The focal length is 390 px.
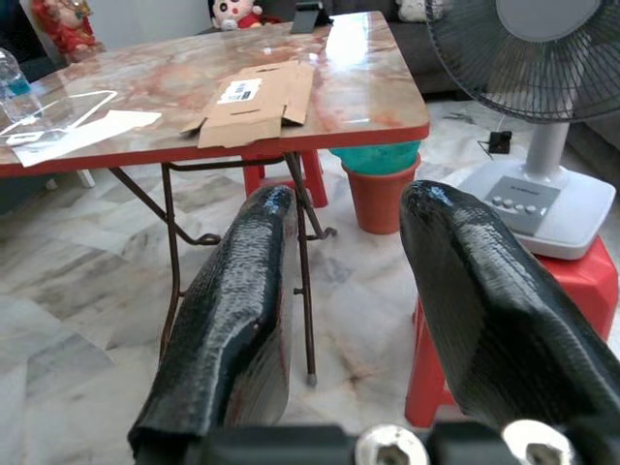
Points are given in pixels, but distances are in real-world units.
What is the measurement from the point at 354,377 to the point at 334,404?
85 millimetres

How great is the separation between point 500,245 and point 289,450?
0.04 metres

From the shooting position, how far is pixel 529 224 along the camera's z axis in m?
0.65

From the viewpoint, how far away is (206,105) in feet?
1.83

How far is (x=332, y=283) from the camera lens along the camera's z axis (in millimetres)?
1253

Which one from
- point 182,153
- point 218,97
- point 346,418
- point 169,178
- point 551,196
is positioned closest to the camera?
point 182,153

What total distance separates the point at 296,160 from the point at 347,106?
0.38m

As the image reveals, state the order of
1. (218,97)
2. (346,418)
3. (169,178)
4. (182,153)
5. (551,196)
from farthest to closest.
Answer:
(169,178) → (346,418) → (551,196) → (218,97) → (182,153)

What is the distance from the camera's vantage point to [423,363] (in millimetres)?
751

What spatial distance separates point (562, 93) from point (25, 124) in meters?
0.76

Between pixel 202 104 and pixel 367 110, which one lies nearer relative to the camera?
pixel 367 110

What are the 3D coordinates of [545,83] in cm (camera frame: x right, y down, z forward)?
(30.3, -18.3, 49.6)

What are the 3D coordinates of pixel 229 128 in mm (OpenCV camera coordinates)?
(-90, -117, 461)

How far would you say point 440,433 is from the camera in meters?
0.05

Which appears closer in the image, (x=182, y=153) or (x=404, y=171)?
(x=182, y=153)

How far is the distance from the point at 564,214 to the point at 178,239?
1.29 metres

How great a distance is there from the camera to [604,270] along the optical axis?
0.61 metres

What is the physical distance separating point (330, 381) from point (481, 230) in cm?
98.0

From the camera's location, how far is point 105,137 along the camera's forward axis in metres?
0.53

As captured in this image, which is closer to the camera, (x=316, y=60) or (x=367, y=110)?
(x=367, y=110)

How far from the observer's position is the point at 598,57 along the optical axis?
44.6cm

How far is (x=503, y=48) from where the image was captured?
0.50m

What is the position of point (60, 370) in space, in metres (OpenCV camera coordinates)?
(-0.697, 0.402, 1.126)
